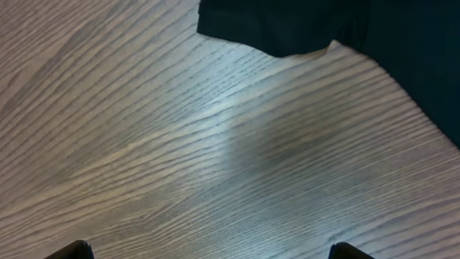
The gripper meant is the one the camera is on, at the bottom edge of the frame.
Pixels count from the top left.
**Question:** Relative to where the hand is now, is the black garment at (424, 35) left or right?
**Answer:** right

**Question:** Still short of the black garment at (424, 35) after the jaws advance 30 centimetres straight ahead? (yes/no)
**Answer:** No

